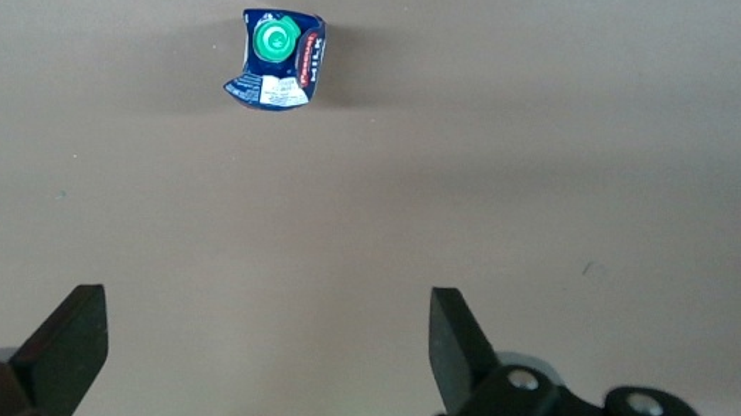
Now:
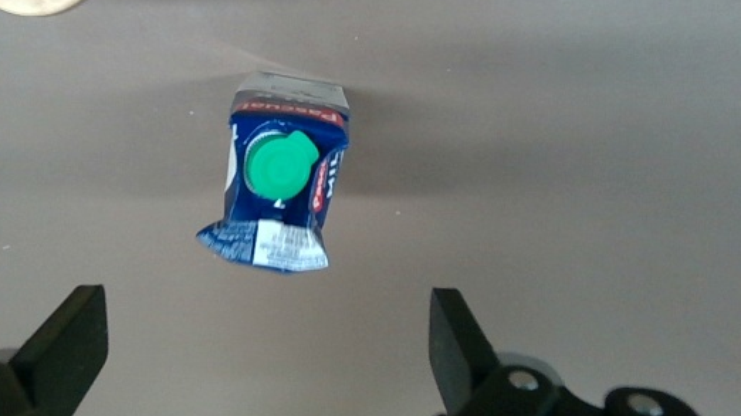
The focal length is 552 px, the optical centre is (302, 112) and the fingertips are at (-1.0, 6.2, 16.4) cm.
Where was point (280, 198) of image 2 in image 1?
[276, 61]
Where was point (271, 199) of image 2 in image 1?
[271, 61]
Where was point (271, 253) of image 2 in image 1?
[272, 96]
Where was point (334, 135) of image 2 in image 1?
[311, 21]
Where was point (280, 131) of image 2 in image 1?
[275, 18]
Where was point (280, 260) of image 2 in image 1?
[277, 101]
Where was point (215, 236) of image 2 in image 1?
[235, 83]
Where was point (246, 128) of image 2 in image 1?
[253, 17]
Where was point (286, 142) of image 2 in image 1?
[279, 24]
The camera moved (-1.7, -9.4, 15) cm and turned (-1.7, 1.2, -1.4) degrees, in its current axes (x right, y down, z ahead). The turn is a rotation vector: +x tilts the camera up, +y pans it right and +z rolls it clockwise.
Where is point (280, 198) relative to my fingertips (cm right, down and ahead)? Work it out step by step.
In image 1: (276, 61)
Lens distortion: small
With the camera's turn undone = (276, 61) rotated by (1.7, -1.2, 1.4) degrees = (266, 44)
Parallax in y = 44 - 198 = -154 px
Pixels from centre = 44 - 112 = -68 px
Depth = (focal length * move down - pixels from centre * move ahead) / parallax = (552 * (-9.4) - (-68) * 15) / (-154) = (-5188.8 - (-1020)) / (-154) = -4168.8 / (-154) = 27.1 cm
Right of the camera = (x - centre x) * depth / focal length = (280 - 302) * 27.1 / 552 = -1.1 cm
Down from the camera = (y - centre y) * depth / focal length = (198 - 112) * 27.1 / 552 = 4.2 cm
Offset = (right, down, depth) - fingertips = (-1.1, 4.2, 27.1) - (-1.0, 6.2, 16.4) = (-0.1, -2.0, 10.7) cm
Between the fingers? no
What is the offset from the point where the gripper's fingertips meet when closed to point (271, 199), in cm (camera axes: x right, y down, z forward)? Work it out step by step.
In image 1: (271, 61)
Lens distortion: small
With the camera's turn undone = (271, 61) rotated by (1.7, -1.2, 1.4) degrees = (261, 43)
Parallax in y = 43 - 199 = -156 px
Pixels from centre = 43 - 112 = -69 px
Depth = (focal length * move down - pixels from centre * move ahead) / parallax = (552 * (-9.4) - (-69) * 15) / (-156) = (-5188.8 - (-1035)) / (-156) = -4153.8 / (-156) = 26.6 cm
Right of the camera = (x - centre x) * depth / focal length = (271 - 302) * 26.6 / 552 = -1.5 cm
Down from the camera = (y - centre y) * depth / focal length = (199 - 112) * 26.6 / 552 = 4.2 cm
Offset = (right, down, depth) - fingertips = (-1.5, 4.2, 26.6) - (-1.0, 6.2, 16.4) = (-0.5, -2.0, 10.2) cm
Between the fingers? no
